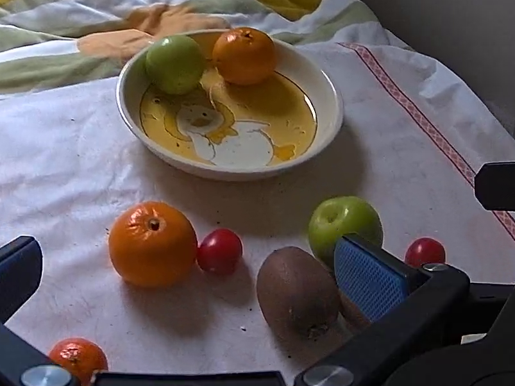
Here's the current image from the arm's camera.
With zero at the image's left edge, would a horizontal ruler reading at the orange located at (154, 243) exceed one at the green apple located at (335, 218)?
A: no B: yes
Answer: A
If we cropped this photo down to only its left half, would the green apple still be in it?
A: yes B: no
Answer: B
